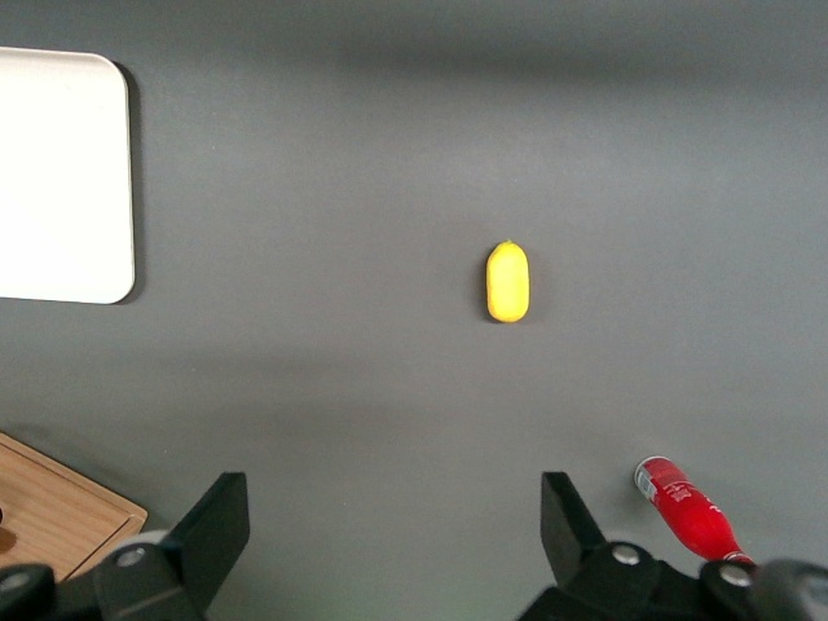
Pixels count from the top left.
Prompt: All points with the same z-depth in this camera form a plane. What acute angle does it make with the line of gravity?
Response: about 81 deg

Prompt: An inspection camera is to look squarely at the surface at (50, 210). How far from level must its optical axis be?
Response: about 89 deg

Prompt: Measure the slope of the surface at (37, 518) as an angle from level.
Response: about 79 deg

